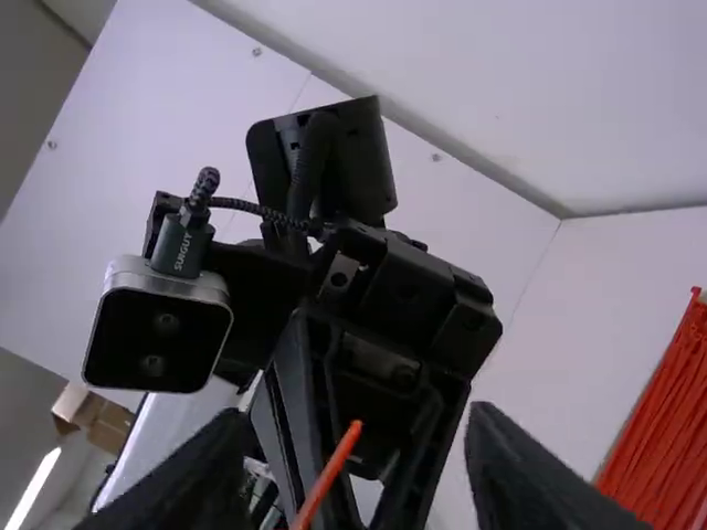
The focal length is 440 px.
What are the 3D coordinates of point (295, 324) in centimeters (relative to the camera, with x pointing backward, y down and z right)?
(-14.2, 1.8, -1.9)

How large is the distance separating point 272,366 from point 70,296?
34.39 inches

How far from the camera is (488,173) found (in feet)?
2.981

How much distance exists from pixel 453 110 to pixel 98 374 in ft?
2.507

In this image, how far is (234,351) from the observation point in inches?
7.02

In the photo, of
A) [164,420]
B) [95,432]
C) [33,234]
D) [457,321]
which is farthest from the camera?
[95,432]

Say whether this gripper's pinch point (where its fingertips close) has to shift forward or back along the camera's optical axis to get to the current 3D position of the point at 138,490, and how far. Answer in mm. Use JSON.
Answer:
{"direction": "back", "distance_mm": 35}

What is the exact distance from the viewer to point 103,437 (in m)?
2.804

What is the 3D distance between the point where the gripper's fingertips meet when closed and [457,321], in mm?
65

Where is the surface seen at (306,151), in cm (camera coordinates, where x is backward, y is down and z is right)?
(-20.3, -5.6, -2.3)

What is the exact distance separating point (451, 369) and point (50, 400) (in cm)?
390.5

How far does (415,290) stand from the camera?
15.0 cm

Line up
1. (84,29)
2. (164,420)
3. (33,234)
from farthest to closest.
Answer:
1. (84,29)
2. (33,234)
3. (164,420)

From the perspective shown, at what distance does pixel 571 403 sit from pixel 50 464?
4.390 meters

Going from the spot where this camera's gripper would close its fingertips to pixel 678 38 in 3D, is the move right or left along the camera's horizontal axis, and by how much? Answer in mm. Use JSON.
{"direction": "right", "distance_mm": 299}

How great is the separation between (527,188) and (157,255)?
896 mm

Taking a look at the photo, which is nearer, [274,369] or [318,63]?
[274,369]

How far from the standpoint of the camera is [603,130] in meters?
0.591

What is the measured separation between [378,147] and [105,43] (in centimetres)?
87.7

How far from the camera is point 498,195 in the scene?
35.76 inches

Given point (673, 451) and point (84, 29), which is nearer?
point (673, 451)

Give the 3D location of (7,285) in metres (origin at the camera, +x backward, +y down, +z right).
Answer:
(-0.838, 0.030, -0.680)

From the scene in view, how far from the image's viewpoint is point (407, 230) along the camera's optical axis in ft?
2.932

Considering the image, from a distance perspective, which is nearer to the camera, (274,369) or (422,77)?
(274,369)

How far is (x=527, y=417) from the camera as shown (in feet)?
2.290

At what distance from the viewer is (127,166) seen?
84.3cm

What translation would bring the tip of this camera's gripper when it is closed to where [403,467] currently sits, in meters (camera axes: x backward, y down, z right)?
(-0.028, 0.021, 0.013)
